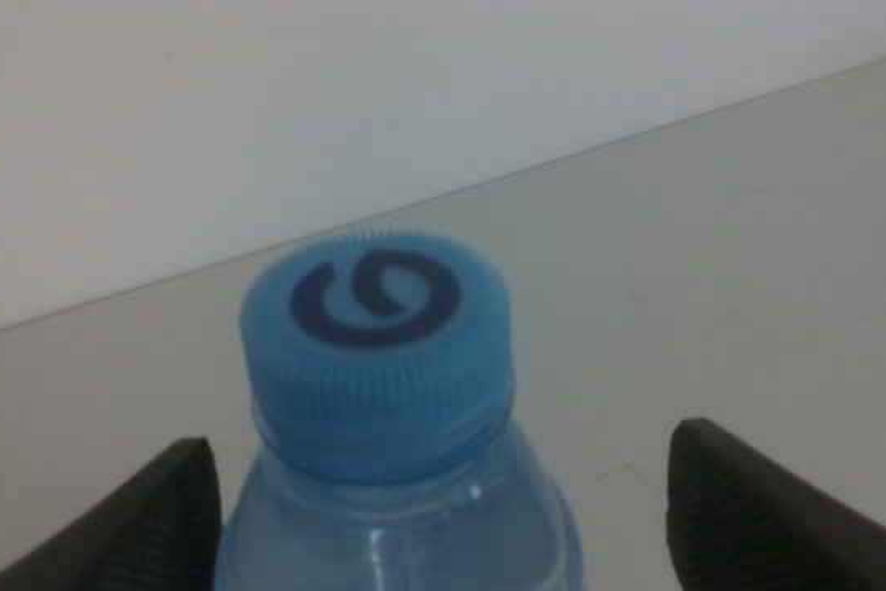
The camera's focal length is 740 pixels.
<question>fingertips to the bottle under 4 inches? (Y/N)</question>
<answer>N</answer>
